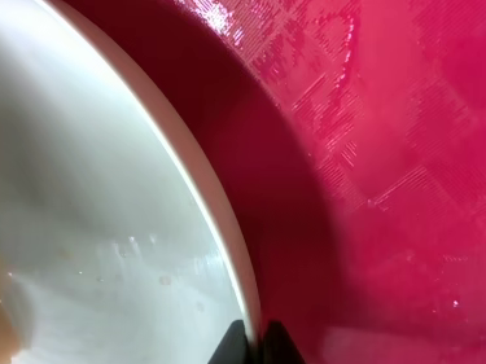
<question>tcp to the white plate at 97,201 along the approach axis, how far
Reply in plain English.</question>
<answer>The white plate at 97,201 lies ahead of the gripper tips, along the gripper axis, by 30 millimeters.</answer>
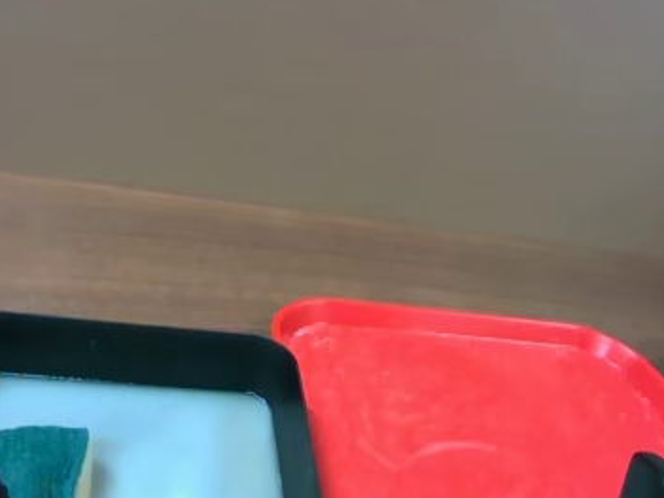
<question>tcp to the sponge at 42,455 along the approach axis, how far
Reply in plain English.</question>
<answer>The sponge at 42,455 lies ahead of the gripper tips, along the gripper axis, by 137 millimeters.</answer>
